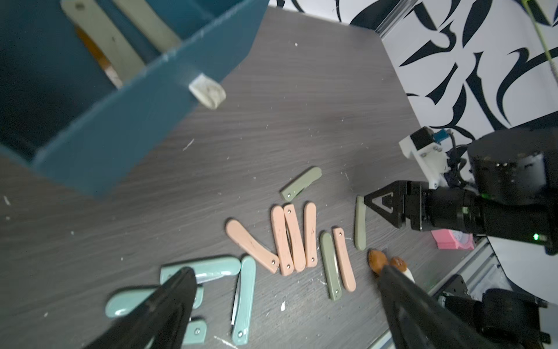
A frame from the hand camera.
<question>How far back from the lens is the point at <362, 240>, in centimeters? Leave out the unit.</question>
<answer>39</answer>
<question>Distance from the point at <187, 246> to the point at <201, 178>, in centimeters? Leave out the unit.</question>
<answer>9</answer>
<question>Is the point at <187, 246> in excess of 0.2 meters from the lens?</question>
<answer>Yes</answer>
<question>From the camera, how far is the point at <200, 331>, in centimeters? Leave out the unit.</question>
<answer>24</answer>
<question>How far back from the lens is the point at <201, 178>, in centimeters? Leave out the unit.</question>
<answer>30</answer>
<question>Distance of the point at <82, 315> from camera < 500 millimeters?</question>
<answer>Yes</answer>
